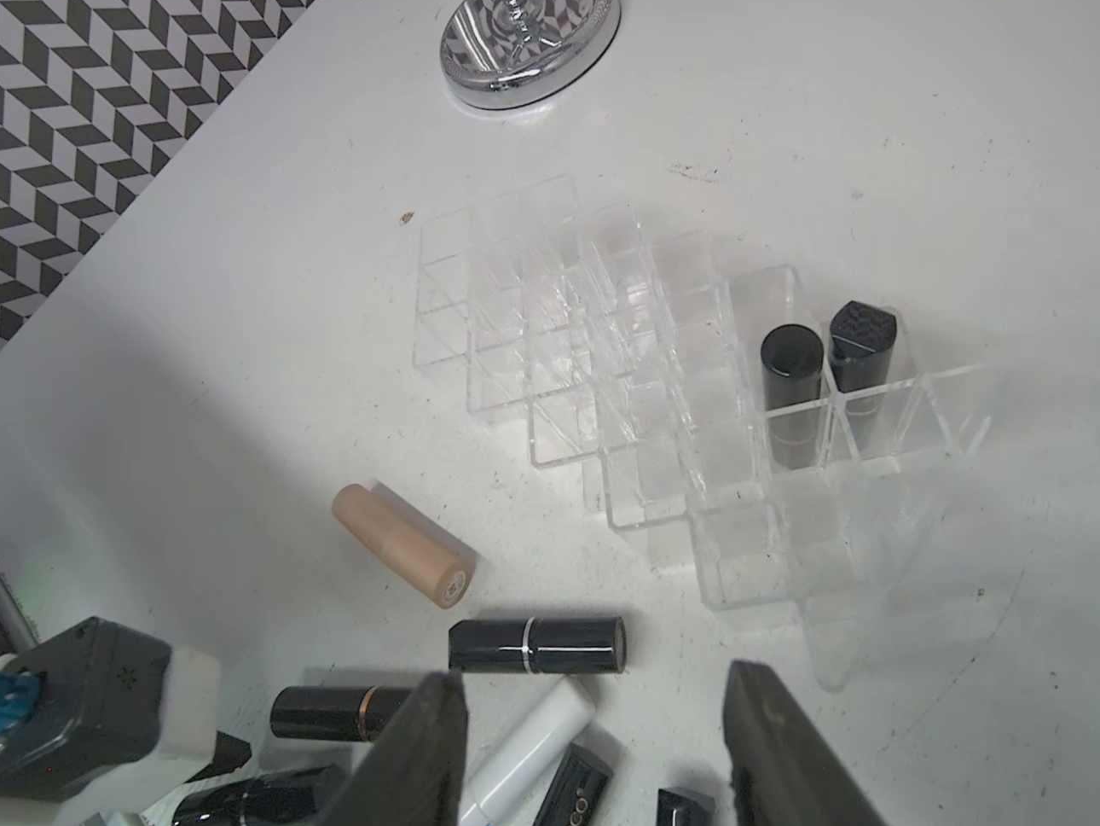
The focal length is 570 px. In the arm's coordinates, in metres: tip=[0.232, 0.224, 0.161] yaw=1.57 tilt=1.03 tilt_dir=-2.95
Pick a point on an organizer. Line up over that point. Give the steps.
Organizer: pixel (585, 357)
Where the gripper would land: (692, 714)
Error right in the picture: about -0.039 m
Error up in the picture: about 0.153 m
Picture right, in the arm's axes = (cos(yaw), sin(yaw)) = (cos(1.57), sin(1.57)) = (0.001, 1.000)
Picture up, in the arm's axes = (-sin(yaw), cos(yaw)) = (-1.000, 0.001)
Move = error right * picture right + error up * picture up = -0.039 * (0.001, 1.000) + 0.153 * (-1.000, 0.001) = (-0.153, -0.039) m
New position = tip + move = (0.232, 0.224) + (-0.153, -0.039) = (0.079, 0.185) m
Length of the move = sqrt((-0.153)^2 + (-0.039)^2) = 0.158 m
Already lined up (within 0.02 m)? 0.158 >= 0.02, so no
